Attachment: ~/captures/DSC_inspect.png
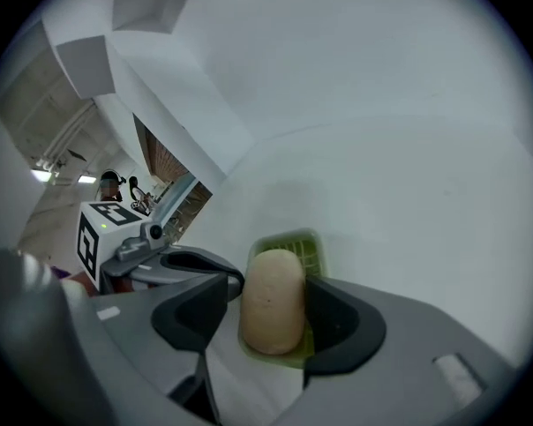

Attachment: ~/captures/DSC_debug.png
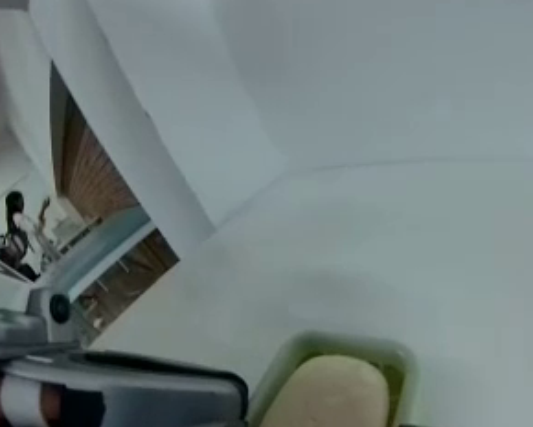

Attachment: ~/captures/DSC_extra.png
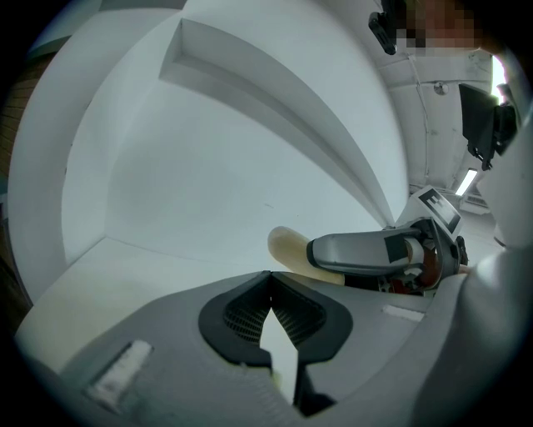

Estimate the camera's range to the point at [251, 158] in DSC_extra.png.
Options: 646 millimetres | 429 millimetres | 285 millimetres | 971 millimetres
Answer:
429 millimetres
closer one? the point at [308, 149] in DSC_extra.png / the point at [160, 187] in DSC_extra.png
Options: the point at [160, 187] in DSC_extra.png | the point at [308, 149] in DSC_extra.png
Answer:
the point at [160, 187] in DSC_extra.png
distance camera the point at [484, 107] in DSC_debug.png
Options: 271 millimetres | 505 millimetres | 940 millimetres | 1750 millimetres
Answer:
271 millimetres
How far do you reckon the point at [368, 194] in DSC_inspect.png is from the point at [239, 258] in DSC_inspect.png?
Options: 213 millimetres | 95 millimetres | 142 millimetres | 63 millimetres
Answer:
213 millimetres
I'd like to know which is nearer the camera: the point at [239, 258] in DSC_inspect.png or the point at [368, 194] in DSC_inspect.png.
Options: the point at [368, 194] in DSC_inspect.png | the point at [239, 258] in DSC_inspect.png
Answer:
the point at [368, 194] in DSC_inspect.png
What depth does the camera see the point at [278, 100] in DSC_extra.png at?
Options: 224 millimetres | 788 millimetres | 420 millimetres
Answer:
420 millimetres
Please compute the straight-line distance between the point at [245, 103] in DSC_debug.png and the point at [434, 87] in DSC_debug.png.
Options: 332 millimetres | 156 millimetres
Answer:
332 millimetres
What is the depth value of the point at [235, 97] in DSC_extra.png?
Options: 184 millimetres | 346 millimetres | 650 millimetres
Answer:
346 millimetres
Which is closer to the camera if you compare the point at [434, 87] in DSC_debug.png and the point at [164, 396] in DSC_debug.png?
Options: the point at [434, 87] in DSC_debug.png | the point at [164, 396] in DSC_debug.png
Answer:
the point at [164, 396] in DSC_debug.png
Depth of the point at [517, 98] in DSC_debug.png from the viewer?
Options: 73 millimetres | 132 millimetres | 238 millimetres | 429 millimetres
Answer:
238 millimetres
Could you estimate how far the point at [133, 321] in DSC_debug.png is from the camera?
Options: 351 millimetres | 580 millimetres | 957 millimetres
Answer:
351 millimetres
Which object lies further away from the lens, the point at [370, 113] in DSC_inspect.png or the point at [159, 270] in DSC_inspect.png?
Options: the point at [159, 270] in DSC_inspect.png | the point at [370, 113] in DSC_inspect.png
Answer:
the point at [370, 113] in DSC_inspect.png
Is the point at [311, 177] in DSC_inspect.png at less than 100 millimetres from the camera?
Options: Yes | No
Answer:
No
